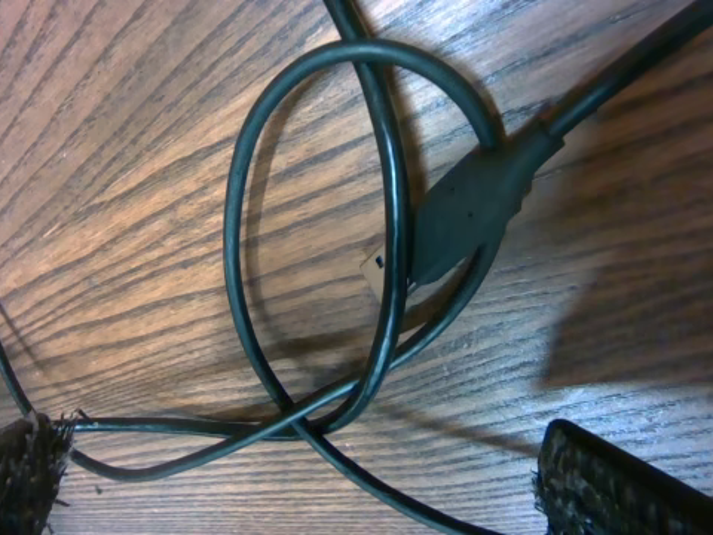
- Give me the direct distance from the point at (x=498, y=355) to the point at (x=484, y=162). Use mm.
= 46
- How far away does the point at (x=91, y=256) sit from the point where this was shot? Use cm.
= 15.1
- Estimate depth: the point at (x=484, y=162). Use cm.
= 9.2
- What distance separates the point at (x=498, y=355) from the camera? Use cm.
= 11.4
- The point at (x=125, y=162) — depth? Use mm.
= 131
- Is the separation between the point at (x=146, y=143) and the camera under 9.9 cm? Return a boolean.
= false
